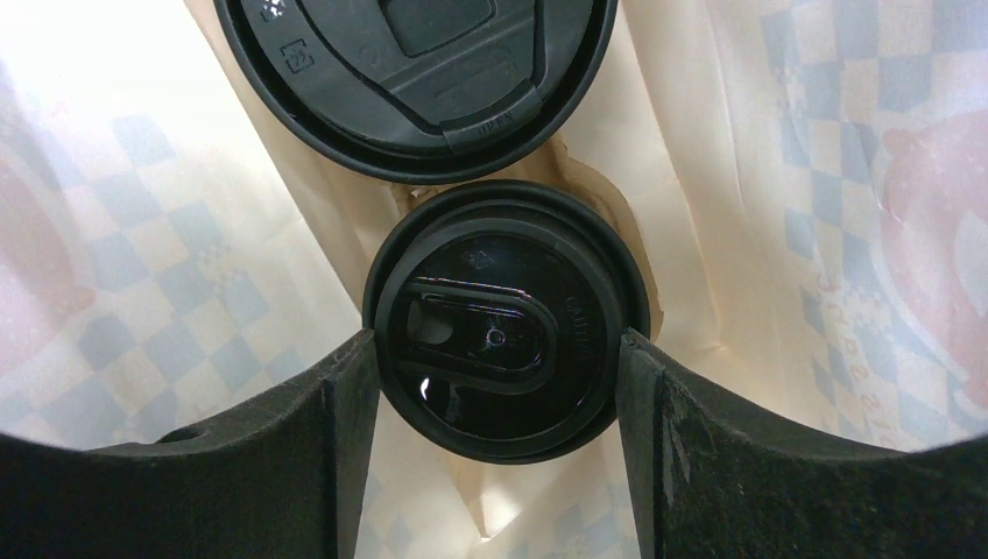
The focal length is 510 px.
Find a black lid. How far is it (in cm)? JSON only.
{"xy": [506, 299], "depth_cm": 13.4}
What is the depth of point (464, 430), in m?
0.145
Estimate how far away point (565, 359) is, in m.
0.138
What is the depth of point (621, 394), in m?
0.134
